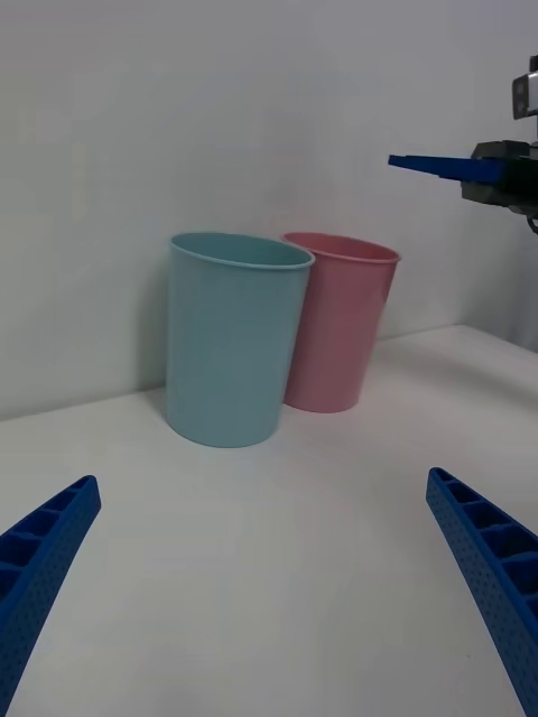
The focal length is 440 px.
**How far back from the lens is the surface at (285, 348), in m?**
roughly 0.484 m

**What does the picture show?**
Two cup-shaped containers, one light blue and one pink, stand on a white surface against a pale wall, with blue gripper fingers at the edges.

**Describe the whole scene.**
A light blue container and a pink one stand side by side on a white surface in front of a plain pale wall. Two blue gripper fingers reach in from the lower left and right edges. At the upper right, another blue finger-like part attached to a dark mechanism is partly in view.

**Of the light blue bin at (235, 337) and the pink bin at (340, 319), which sits deeper in the scene?**
the pink bin

**So how far is the surface at (80, 453) from the light blue bin at (235, 337), in m?**
roughly 0.204 m

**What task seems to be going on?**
It's not certain, but a robot may be about to handle the two containers.

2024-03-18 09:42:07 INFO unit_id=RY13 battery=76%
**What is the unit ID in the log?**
RY13

**what depth is the surface at (99, 195) at
Answer in m.**
roughly 0.482 m

